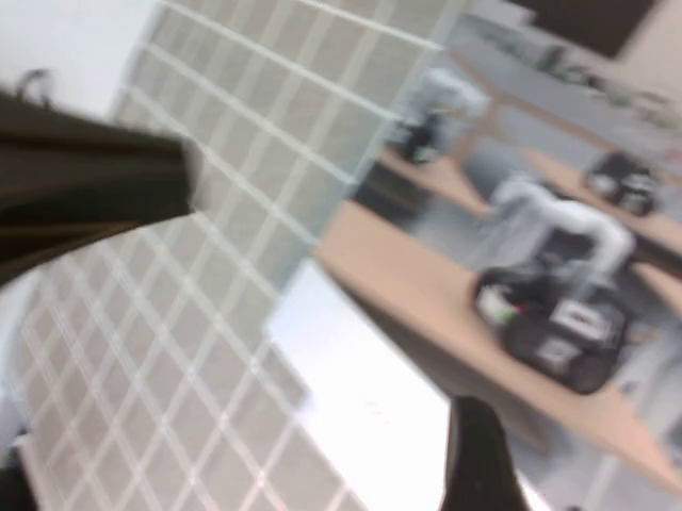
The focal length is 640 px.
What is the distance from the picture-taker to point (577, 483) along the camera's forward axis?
0.214 metres

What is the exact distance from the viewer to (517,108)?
0.858 feet

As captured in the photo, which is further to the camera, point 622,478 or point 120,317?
point 120,317

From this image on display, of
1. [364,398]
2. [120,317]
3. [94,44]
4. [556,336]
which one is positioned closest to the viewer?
[556,336]

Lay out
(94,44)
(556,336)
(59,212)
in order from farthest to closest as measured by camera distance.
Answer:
(94,44) > (556,336) > (59,212)

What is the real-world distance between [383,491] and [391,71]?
20.4 centimetres

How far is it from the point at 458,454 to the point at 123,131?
128 mm

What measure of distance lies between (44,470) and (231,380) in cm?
23.9

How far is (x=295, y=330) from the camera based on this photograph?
33.5 cm

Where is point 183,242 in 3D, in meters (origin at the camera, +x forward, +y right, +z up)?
(0.440, -0.105, 0.019)

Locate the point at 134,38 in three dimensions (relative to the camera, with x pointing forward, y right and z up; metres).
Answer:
(0.561, -0.175, 0.199)

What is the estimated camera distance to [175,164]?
181 mm

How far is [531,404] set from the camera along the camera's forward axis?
231mm

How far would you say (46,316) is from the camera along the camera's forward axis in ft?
1.876

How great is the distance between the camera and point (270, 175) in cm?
38.8

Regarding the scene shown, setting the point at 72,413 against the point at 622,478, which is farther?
the point at 72,413

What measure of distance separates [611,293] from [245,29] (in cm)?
31.8

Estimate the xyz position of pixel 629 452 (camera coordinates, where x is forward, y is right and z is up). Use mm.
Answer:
(205, 91, -58)

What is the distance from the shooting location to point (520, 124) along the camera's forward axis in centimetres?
25.9

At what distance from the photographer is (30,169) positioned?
163 millimetres

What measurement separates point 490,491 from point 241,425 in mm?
290

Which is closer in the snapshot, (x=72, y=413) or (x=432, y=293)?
(x=432, y=293)

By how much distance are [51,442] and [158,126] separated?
0.262 meters
